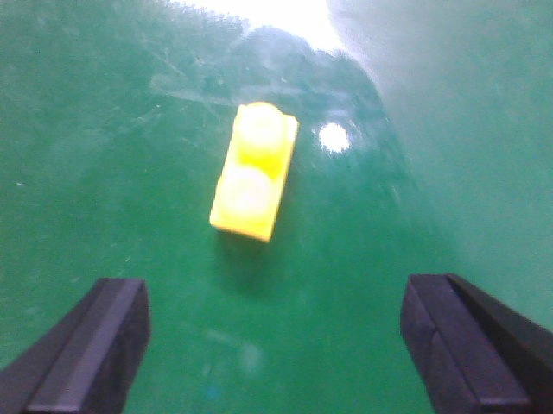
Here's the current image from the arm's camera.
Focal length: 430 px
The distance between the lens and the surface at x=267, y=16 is 27.8cm.
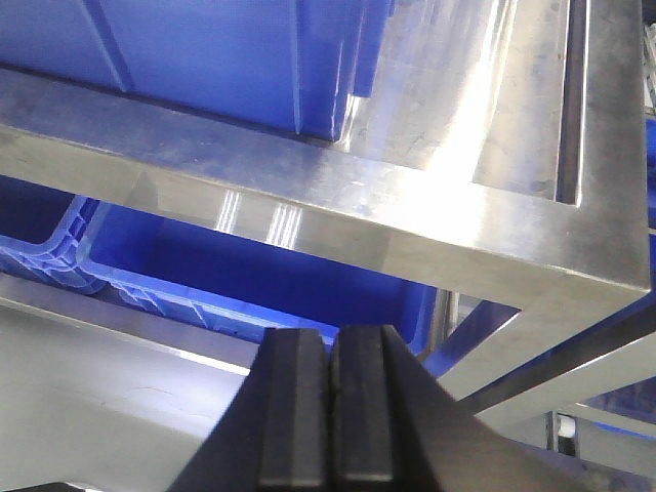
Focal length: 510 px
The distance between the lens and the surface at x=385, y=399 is 9.3cm.
